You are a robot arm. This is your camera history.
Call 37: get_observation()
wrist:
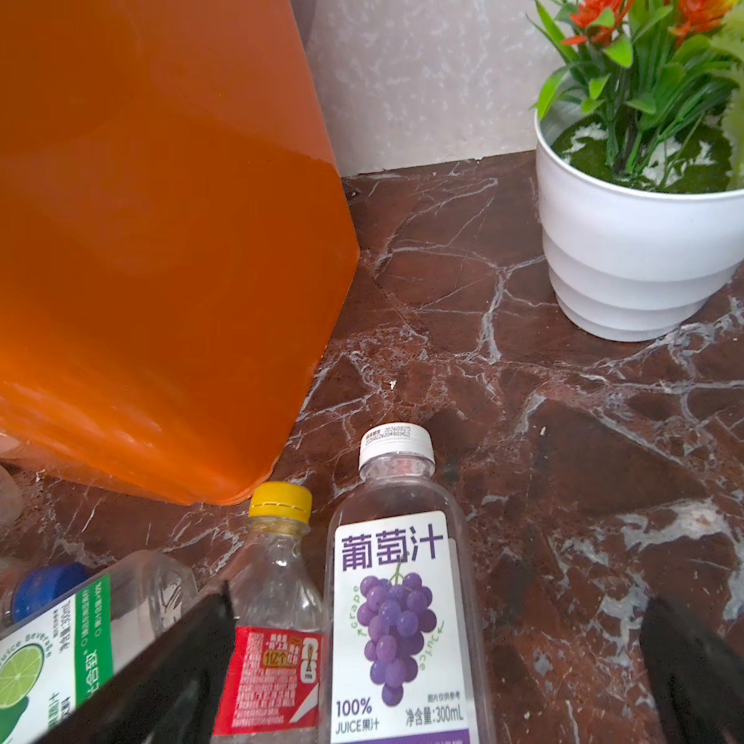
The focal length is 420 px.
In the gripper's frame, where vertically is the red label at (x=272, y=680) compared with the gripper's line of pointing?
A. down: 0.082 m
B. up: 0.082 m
A. down: 0.082 m
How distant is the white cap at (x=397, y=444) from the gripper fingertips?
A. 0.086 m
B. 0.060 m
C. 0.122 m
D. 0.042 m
C. 0.122 m
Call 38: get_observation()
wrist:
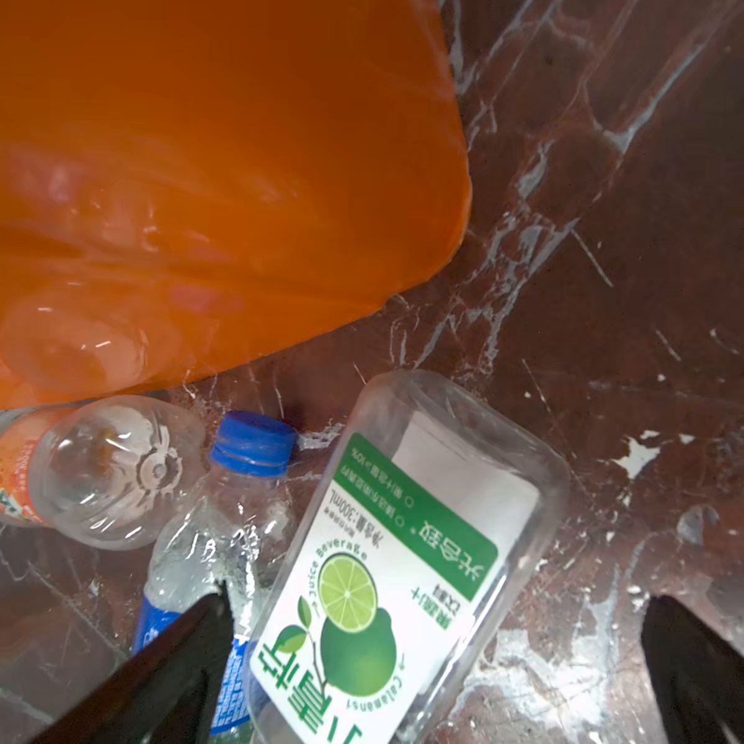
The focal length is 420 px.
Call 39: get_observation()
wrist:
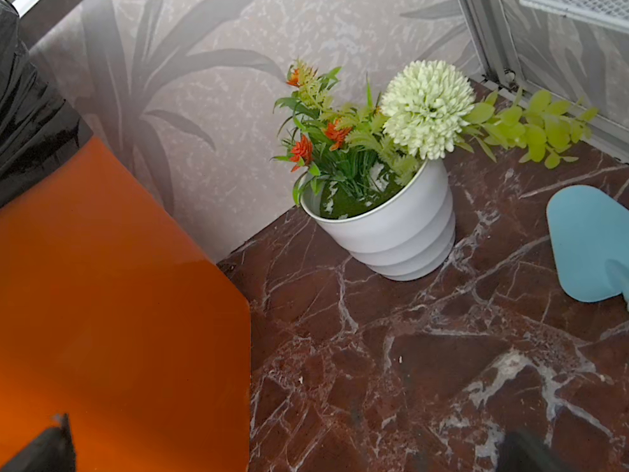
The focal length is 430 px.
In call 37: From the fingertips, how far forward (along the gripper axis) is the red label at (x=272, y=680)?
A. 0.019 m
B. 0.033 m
B. 0.033 m
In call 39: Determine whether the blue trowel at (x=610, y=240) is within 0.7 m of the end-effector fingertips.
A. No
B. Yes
B. Yes
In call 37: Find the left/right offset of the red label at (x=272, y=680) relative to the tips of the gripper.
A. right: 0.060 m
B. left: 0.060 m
B. left: 0.060 m
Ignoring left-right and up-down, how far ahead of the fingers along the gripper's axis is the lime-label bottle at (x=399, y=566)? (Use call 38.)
0.022 m.
